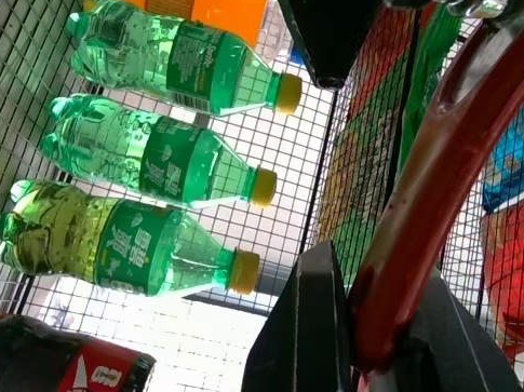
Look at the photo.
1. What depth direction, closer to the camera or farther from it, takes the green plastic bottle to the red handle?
closer
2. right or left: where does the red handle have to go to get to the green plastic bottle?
left
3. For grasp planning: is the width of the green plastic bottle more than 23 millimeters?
yep
